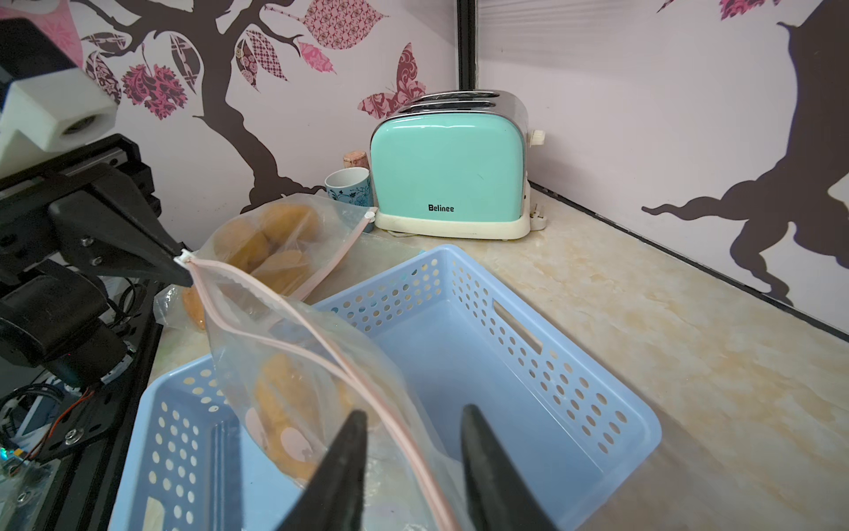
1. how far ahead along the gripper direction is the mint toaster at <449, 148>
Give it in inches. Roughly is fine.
Roughly 15 inches.
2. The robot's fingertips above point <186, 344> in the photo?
No.
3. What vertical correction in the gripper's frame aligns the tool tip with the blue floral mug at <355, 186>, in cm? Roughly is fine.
The gripper should go 4 centimetres down.
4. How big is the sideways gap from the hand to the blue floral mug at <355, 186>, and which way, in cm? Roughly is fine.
Looks like 10 centimetres left.
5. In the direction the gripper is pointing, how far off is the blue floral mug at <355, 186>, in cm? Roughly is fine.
About 43 centimetres.
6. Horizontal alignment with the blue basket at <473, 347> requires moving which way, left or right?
Hmm, right.
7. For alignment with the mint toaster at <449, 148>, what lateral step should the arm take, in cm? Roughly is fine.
It's 5 centimetres right.
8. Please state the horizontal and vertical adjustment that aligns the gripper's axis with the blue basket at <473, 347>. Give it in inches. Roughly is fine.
You'd move 3 inches right and 6 inches down.
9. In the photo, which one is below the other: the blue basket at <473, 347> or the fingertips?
In the photo, the fingertips are below the blue basket at <473, 347>.
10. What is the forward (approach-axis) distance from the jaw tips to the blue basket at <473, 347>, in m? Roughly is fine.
The blue basket at <473, 347> is 0.21 metres ahead.
